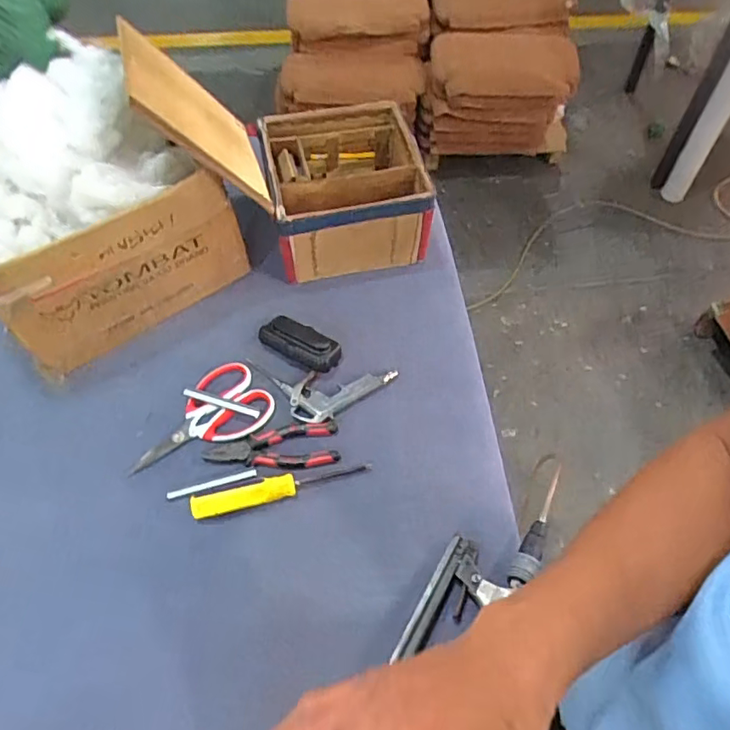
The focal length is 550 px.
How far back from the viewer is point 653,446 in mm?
1444

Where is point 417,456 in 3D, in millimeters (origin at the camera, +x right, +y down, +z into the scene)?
(62, 109, 661)

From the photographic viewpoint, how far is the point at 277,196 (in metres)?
0.713

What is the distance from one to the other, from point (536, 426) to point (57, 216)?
4.003ft

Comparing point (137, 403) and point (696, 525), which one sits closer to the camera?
point (696, 525)

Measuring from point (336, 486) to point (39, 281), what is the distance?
15.44 inches

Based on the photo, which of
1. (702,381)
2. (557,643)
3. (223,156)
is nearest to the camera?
(557,643)

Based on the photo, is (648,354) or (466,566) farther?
(648,354)

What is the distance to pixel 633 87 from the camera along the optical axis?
211.1 cm

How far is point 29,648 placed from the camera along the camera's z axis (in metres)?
0.543

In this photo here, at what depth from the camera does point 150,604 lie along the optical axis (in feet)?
1.872

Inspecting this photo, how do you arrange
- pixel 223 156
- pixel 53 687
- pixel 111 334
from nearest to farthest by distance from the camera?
pixel 53 687 → pixel 223 156 → pixel 111 334

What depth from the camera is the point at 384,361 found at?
0.731 m

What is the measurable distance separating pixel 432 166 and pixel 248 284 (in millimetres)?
1352

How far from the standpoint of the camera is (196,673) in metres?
0.539

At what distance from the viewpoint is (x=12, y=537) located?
0.595 m

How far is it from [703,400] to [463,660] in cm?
150.0

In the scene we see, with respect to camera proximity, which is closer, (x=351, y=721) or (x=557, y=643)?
(x=351, y=721)

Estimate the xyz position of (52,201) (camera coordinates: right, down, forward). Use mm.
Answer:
(-348, -182, 617)

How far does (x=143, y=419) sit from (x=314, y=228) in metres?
0.318

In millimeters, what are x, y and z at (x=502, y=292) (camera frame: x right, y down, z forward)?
(436, -229, 1749)

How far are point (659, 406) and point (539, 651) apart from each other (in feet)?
4.673

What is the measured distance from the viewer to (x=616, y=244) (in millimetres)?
1709
